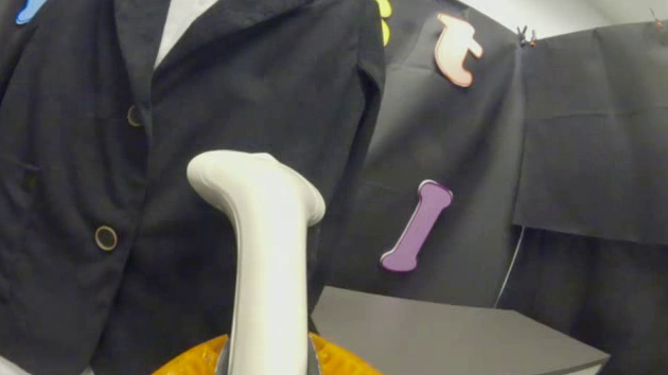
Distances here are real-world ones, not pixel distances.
[request] How far is pixel column 188, row 341 located from pixel column 250, row 188?
[reply] about 21.0 cm
[request] Depth of pixel column 194, row 304 from the viewer?
[reply] about 26.9 cm
[request] Range to pixel column 110, row 199?
[reply] about 24.9 cm
[request] Looking at this photo, what's the depth of pixel column 250, row 188?
[reply] about 15.6 cm
